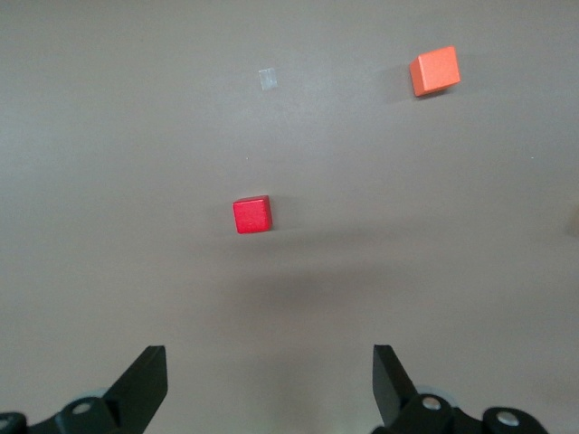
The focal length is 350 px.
Along the camera's viewing axis, point 564,31 is 0.504 metres out.
Point 519,249 appears at a camera distance of 0.567 metres.
distance from point 564,31 to point 379,72 is roughly 0.266 metres
Point 297,336 sits 0.616 metres from the camera.
Point 559,168 and point 431,166 are 0.196 metres apart.
The scene depth at point 559,168 is 0.540 metres.
